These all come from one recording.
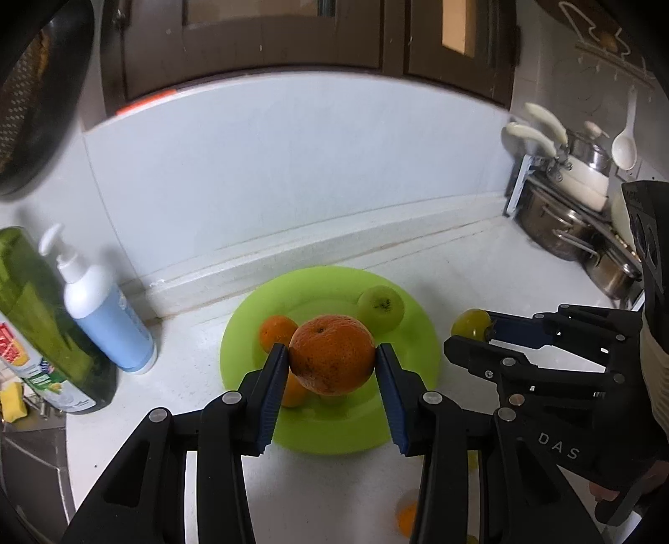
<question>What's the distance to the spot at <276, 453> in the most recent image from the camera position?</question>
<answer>0.184 m</answer>
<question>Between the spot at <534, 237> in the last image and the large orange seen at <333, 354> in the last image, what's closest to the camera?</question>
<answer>The large orange seen at <333, 354> in the last image</answer>
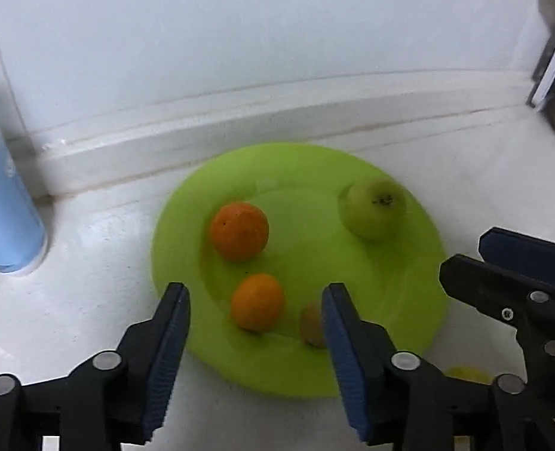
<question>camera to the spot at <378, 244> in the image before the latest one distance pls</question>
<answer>0.381 m</answer>
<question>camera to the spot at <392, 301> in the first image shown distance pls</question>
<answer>0.248 m</answer>
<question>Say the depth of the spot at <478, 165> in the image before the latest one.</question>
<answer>0.387 m</answer>
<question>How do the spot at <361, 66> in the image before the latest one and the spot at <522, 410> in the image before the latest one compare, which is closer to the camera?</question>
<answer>The spot at <522, 410> in the image before the latest one</answer>
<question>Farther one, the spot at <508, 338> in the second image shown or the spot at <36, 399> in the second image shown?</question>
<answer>The spot at <508, 338> in the second image shown</answer>
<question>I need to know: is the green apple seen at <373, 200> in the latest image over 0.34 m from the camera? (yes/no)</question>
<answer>No</answer>
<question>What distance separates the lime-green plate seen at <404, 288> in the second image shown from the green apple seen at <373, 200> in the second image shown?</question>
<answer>0.070 m</answer>
